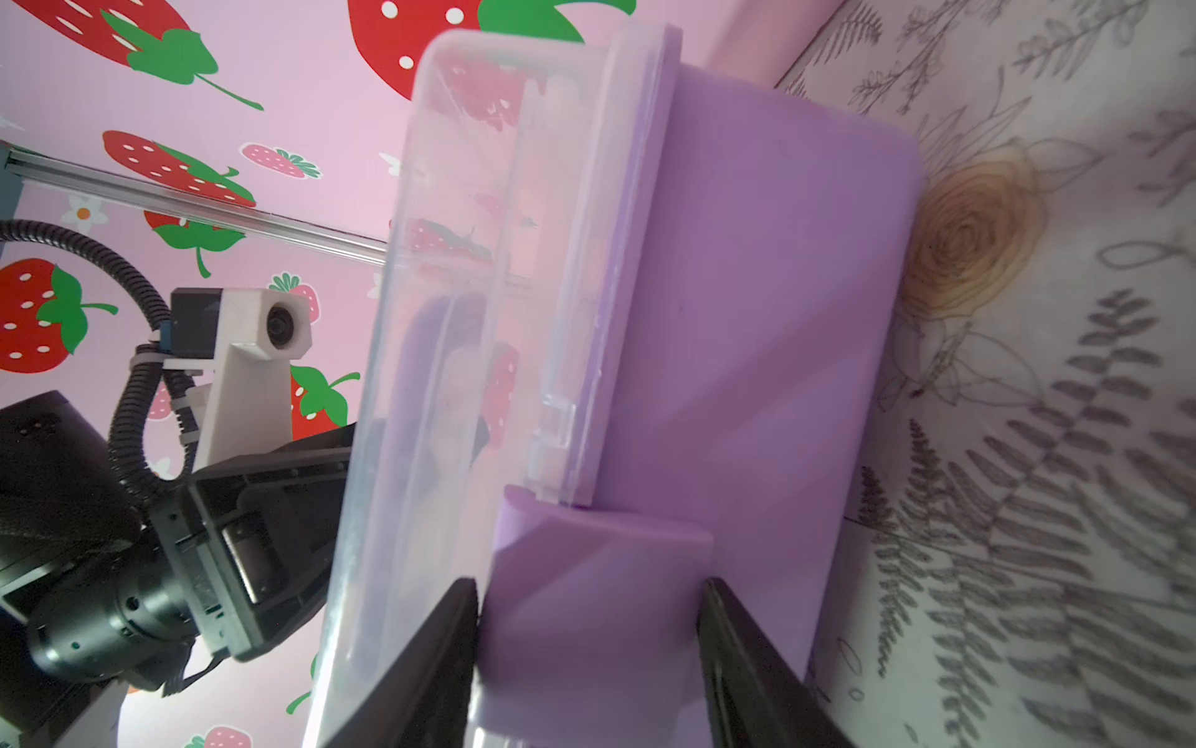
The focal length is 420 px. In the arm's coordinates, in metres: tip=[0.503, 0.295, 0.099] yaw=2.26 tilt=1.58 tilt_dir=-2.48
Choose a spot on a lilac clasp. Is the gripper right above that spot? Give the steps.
Lilac clasp: at (601, 558)
Going straight down, the gripper lands at: (888, 666)
Offset right in the image: about 0.017 m, after correcting for the viewing angle (in raw pixels, the point is left of the landing spot)
Offset up in the image: about -0.003 m
Image right, in the arm's axes = (cos(yaw), sin(yaw)) = (cos(2.26), sin(2.26)) = (-0.636, 0.772)
Image up, in the arm's axes = (-sin(yaw), cos(yaw)) = (-0.772, -0.636)
Move = offset right * image right + offset up * image up = 0.017 * (-0.636, 0.772) + (-0.003) * (-0.772, -0.636) = (-0.008, 0.015) m
New position = tip + move = (0.503, 0.295) + (-0.008, 0.015) = (0.495, 0.310) m
Length of the move = sqrt((-0.008)^2 + 0.015^2) = 0.017 m
Lined up (within 0.02 m)? 0.017 < 0.02, so yes
